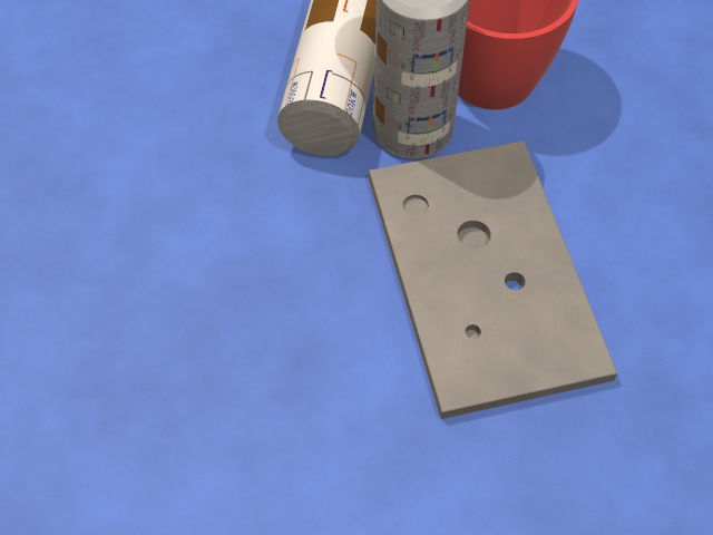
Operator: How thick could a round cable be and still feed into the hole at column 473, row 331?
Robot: 0.009 meters
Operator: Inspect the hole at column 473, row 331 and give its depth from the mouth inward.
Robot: 0.007 meters
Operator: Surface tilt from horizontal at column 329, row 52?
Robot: 1 deg
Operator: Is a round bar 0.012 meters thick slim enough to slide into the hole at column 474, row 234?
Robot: Yes
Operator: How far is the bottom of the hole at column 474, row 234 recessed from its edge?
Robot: 0.008 meters
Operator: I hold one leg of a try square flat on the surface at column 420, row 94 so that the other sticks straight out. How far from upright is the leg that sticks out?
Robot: 90 deg
